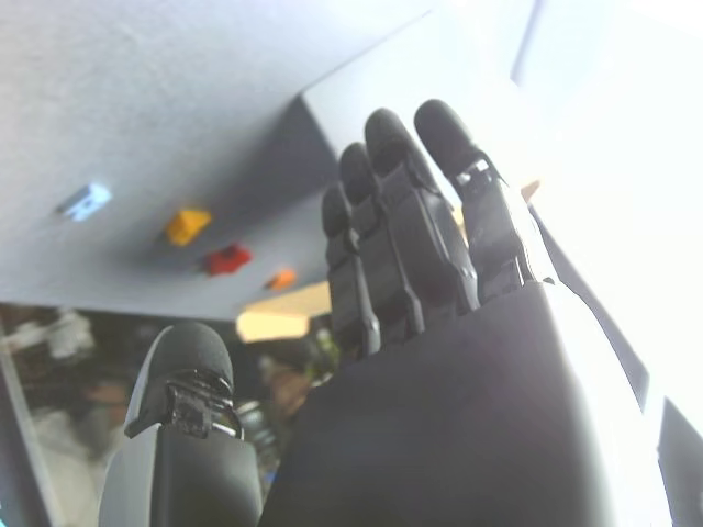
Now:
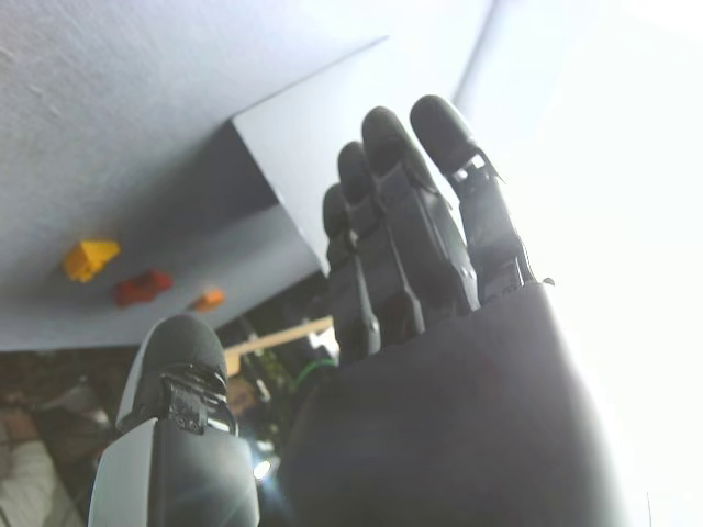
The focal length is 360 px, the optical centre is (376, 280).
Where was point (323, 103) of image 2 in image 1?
[380, 73]
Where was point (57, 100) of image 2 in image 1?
[167, 77]
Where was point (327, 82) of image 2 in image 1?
[384, 54]
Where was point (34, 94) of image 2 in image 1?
[151, 72]
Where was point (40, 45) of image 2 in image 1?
[156, 29]
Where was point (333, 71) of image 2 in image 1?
[389, 44]
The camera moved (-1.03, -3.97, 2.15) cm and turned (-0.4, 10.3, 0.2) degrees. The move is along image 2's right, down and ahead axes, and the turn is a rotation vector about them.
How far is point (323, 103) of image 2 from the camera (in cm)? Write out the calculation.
In image 1: (380, 73)
Lens distortion: small
With the camera's turn undone = (380, 73) rotated by (0.4, -10.3, -0.2) degrees = (314, 67)
Shift in y = 67 - 103 = -36 px
Pixels from centre = 67 - 280 = -213 px
Depth = (focal length * move down - pixels from centre * move ahead) / shift = (360 * (-3.97) - (-213) * 2.15) / (-36) = (-1429.2 - (-457.95)) / (-36) = -971.25 / (-36) = 27.0 cm
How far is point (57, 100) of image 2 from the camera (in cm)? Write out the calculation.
In image 1: (167, 77)
Lens distortion: small
With the camera's turn undone = (167, 77) rotated by (0.4, -10.3, -0.2) degrees = (67, 47)
Shift in y = 47 - 100 = -53 px
Pixels from centre = 47 - 280 = -233 px
Depth = (focal length * move down - pixels from centre * move ahead) / shift = (360 * (-3.97) - (-233) * 2.15) / (-53) = (-1429.2 - (-500.95)) / (-53) = -928.25 / (-53) = 17.5 cm
